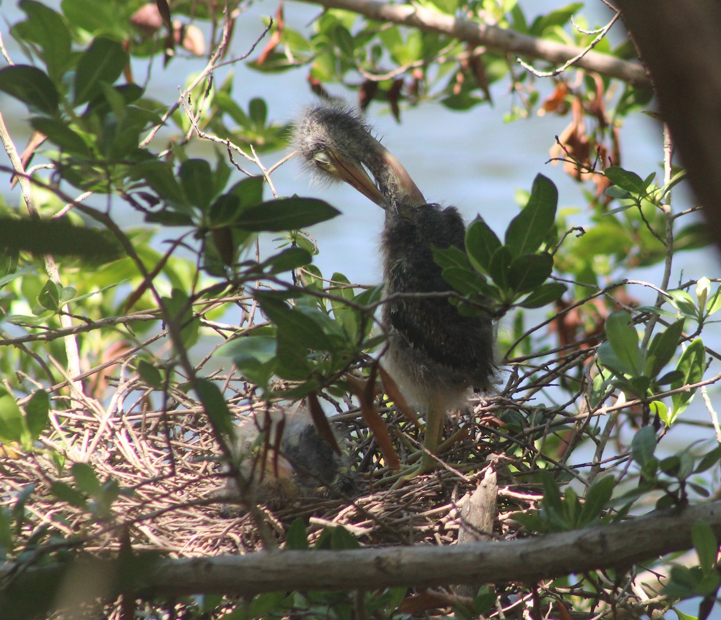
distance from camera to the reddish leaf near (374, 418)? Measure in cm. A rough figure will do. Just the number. 90
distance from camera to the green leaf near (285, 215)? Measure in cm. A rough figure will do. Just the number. 80
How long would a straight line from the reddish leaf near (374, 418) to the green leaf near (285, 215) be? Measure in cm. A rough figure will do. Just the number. 20
